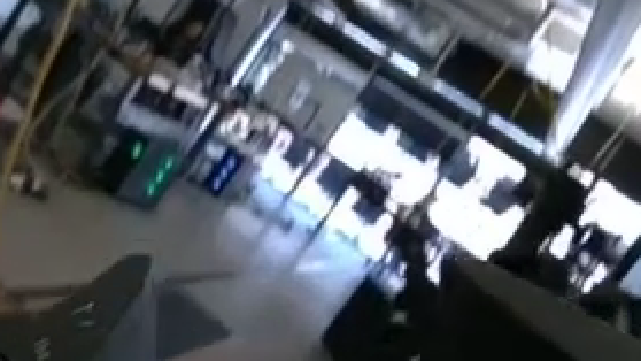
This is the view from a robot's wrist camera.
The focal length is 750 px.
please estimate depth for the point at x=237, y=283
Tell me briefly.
The point at x=237, y=283 lies at roughly 4.79 m from the camera.
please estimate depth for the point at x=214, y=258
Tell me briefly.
The point at x=214, y=258 lies at roughly 4.92 m from the camera.
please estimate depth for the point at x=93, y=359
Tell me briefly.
The point at x=93, y=359 lies at roughly 0.07 m from the camera.
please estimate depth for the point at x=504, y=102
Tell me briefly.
The point at x=504, y=102 lies at roughly 5.17 m from the camera.
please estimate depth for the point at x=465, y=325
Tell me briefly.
The point at x=465, y=325 lies at roughly 0.10 m from the camera.
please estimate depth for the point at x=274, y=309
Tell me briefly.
The point at x=274, y=309 lies at roughly 4.76 m from the camera.
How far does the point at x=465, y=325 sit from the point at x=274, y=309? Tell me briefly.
The 3D distance between the point at x=274, y=309 and the point at x=465, y=325 comes to 4.74 m.
